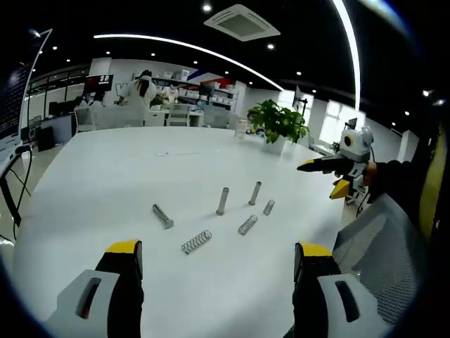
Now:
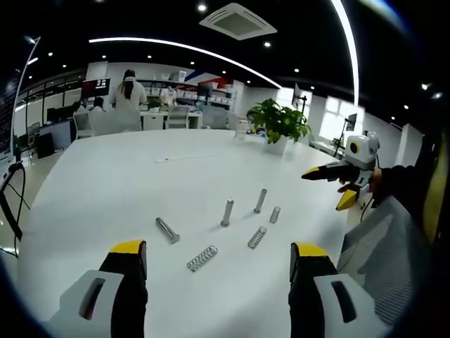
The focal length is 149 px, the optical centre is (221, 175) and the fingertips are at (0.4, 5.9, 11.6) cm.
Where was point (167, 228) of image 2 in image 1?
[163, 214]
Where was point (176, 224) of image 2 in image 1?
[171, 210]
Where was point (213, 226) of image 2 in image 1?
[208, 214]
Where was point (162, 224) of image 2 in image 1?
[158, 210]
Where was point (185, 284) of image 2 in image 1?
[178, 265]
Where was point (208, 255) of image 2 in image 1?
[202, 240]
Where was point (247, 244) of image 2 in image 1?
[238, 230]
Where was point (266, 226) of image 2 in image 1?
[258, 216]
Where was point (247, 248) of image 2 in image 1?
[238, 234]
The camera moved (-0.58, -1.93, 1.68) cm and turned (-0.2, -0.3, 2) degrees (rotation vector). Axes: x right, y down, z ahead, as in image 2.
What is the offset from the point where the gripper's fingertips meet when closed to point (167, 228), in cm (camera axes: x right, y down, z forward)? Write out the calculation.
In image 1: (163, 214)
Lens distortion: too large to triangulate
Depth ≈ 22.6 cm
Right of the camera ≈ -9.0 cm
Down from the camera ≈ 8.9 cm
Offset = (right, down, depth) - fingertips = (-9.0, 8.9, 22.6) - (0.4, 5.9, 11.6) = (-9.4, 3.0, 11.0) cm
Is that point where the fingertips would close? no
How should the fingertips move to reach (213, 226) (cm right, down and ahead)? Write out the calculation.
In image 1: (208, 214)
Lens distortion: too large to triangulate
Depth ≈ 26.6 cm
Right of the camera ≈ -1.6 cm
Down from the camera ≈ 9.5 cm
Offset = (right, down, depth) - fingertips = (-1.6, 9.5, 26.6) - (0.4, 5.9, 11.6) = (-2.0, 3.6, 15.0) cm
Is that point where the fingertips would close? no
